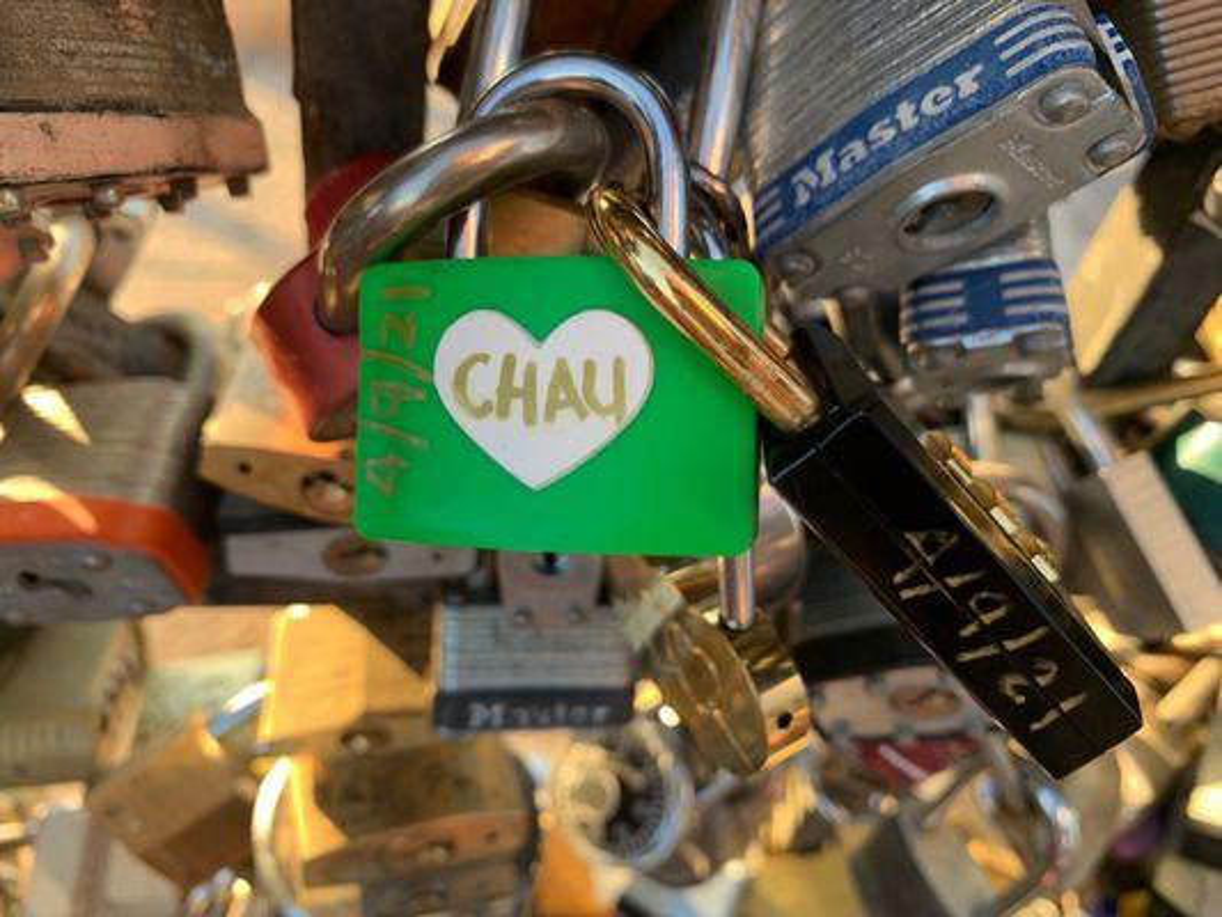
(1) In the real world, how long is the black padlock at (904, 516), in centimeters? A rough figure will do. Leave out the unit.
Solution: 8
(2) Planning a pinch grasp: is the green padlock at (549, 409) narrower than the 2 cm finger gap? Reply YES or NO.
Solution: NO.
(3) Who's farther from the camera here, the heart shape at (542, 388) or the chrome padlock at (324, 562)?
Solution: chrome padlock
(4) How far does the heart shape at (542, 388) extend at its longest, in centimeters? A rough figure will do. Leave out the unit.
Solution: 2
(5) How far does the brass padlock at (397, 831) lie from the point of view of this shot, in centimeters? A rough figure will do. Leave out the unit.
Solution: 28
